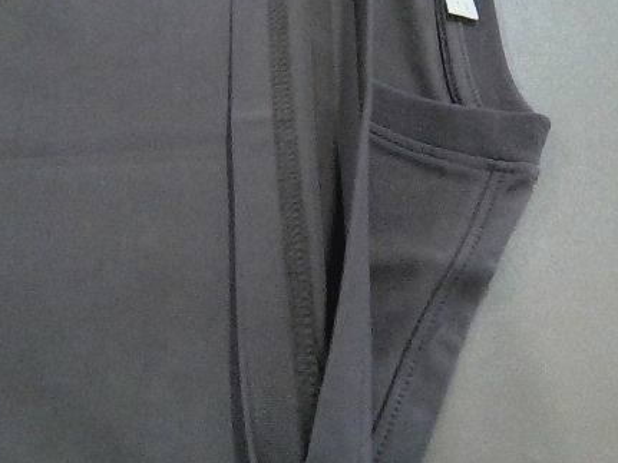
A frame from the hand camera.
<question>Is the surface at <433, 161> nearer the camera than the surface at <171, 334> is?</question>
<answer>no</answer>
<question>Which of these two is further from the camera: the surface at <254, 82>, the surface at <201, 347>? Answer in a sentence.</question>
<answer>Measured from the camera, the farther of the surface at <254, 82> and the surface at <201, 347> is the surface at <254, 82>.</answer>
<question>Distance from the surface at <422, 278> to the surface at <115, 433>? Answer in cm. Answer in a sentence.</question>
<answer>The real-world distance between the surface at <115, 433> and the surface at <422, 278> is approximately 9.7 cm.</answer>
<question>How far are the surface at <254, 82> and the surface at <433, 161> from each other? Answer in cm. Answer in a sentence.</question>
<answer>Taking depth into account, the surface at <254, 82> and the surface at <433, 161> are 6.6 cm apart.</answer>
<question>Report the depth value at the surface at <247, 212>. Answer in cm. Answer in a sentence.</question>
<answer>The estimated depth of the surface at <247, 212> from the camera is 20.4 cm.</answer>
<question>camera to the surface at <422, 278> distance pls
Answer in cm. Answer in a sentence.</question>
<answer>The surface at <422, 278> has a depth from the camera of 20.1 cm.</answer>
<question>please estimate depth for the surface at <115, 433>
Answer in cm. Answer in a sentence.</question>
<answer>From where the picture was taken, the surface at <115, 433> is about 17.7 cm away.</answer>
